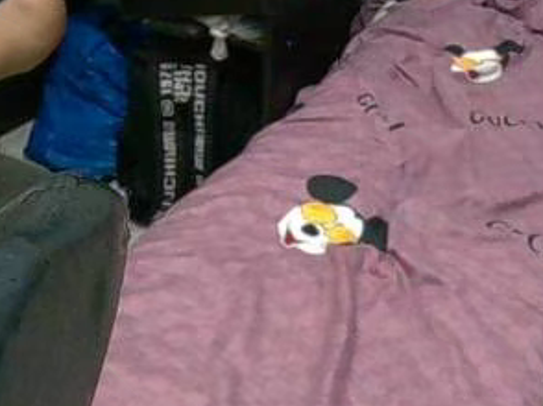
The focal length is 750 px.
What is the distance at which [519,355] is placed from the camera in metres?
0.610

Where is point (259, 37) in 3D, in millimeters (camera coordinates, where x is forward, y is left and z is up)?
(1224, 19, 269)

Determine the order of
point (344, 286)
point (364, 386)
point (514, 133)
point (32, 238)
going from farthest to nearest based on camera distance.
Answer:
1. point (514, 133)
2. point (344, 286)
3. point (364, 386)
4. point (32, 238)

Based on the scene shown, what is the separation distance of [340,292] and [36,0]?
0.608 metres

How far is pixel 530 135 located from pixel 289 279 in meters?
0.398

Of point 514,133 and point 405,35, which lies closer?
point 514,133

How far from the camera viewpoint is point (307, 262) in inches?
28.67

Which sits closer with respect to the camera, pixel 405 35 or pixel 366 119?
pixel 366 119

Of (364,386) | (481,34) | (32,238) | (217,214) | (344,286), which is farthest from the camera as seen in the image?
(481,34)

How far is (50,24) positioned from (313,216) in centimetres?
49.1

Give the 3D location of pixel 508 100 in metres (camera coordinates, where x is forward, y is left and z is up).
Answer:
(0.987, -0.317, 0.137)

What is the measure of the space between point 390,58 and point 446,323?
54.4 centimetres

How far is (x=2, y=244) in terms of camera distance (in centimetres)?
7.6

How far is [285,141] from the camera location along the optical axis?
3.027 feet

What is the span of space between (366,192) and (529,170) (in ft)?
0.634

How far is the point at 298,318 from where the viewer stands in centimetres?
66.1

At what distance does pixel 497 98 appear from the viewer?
0.992m

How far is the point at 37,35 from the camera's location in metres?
1.027

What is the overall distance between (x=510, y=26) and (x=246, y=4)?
1.388ft

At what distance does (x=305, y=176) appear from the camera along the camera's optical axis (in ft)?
2.796

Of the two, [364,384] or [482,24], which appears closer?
[364,384]

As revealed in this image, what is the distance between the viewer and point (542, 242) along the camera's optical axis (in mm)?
741

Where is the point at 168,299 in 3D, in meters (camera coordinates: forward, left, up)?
(0.678, 0.090, -0.086)
